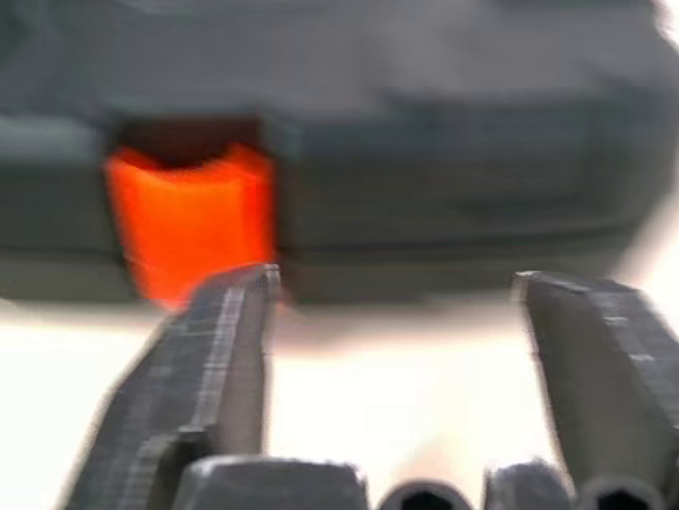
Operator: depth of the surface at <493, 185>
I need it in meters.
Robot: Roughly 0.139 meters from the viewpoint.
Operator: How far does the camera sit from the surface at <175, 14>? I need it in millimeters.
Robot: 163 millimeters, roughly.
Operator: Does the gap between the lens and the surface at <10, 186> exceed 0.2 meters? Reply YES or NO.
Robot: NO
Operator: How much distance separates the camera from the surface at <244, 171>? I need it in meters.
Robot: Roughly 0.135 meters.
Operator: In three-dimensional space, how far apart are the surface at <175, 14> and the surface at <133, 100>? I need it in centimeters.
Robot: The distance is about 3.8 centimeters.
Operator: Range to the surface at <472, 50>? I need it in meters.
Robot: 0.148 meters.
